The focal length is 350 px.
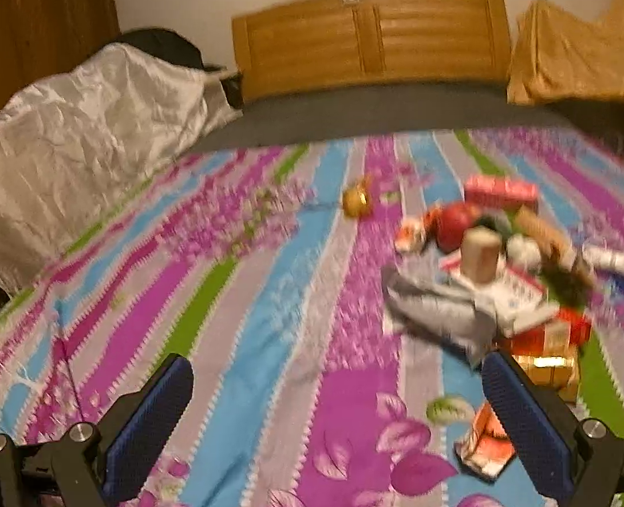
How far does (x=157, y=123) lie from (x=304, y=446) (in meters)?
1.573

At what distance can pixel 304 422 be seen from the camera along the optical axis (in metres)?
0.286

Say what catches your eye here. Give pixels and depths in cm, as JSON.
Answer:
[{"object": "crumpled grey wrapper", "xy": [442, 311], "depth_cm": 31.1}, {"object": "striped bedsheet", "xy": [277, 316], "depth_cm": 41.4}, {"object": "wooden headboard", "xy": [369, 35], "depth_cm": 159.5}, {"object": "beige cup", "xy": [479, 254], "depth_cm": 31.4}, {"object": "gold ball", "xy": [356, 201], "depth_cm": 58.6}, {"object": "torn orange packet", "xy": [487, 444], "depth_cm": 21.6}]

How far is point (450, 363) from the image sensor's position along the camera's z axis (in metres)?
0.310

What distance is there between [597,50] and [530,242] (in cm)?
151.4

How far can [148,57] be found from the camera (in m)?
1.429

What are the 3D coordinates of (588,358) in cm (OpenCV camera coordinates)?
(27.7, 10.6, 26.2)

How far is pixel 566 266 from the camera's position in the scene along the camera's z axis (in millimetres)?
310

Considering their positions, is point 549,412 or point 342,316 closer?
point 549,412

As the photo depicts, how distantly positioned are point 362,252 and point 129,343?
350 millimetres

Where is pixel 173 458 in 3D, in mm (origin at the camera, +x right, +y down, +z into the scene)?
(-130, 185, 264)

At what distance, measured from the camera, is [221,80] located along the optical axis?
1630mm

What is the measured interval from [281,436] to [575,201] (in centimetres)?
61.3

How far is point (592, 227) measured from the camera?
0.435 m

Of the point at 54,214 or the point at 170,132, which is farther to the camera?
the point at 170,132

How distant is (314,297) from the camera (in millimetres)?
429

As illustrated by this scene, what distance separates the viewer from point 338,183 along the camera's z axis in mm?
725

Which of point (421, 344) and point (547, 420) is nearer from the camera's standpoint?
point (547, 420)
